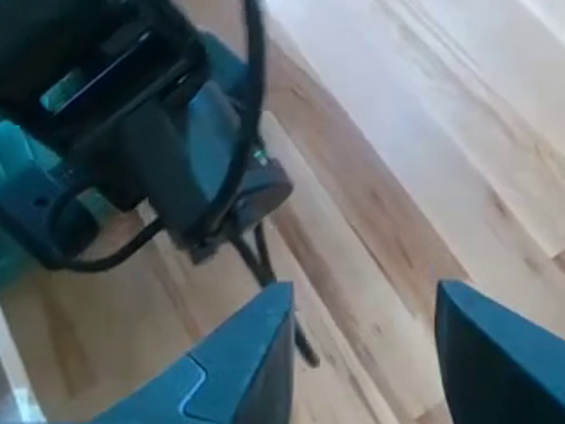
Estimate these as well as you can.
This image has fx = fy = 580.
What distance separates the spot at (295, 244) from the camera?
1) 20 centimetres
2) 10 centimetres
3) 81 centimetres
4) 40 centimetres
4)

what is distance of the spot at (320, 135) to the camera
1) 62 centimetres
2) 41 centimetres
2)

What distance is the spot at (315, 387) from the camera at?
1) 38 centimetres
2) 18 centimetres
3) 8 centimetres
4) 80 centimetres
1)

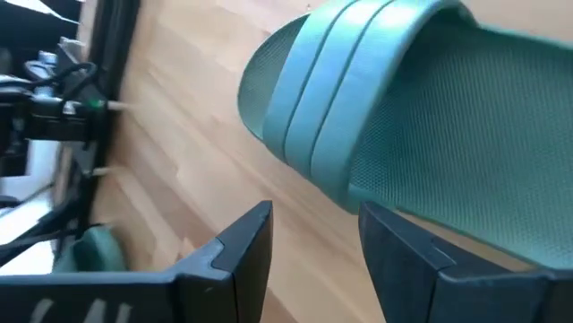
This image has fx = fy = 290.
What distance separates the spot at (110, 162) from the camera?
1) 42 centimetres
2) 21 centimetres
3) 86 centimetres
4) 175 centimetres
1)

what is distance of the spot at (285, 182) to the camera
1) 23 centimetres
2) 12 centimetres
1)

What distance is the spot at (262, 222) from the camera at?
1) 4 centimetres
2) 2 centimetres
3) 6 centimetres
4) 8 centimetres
4)

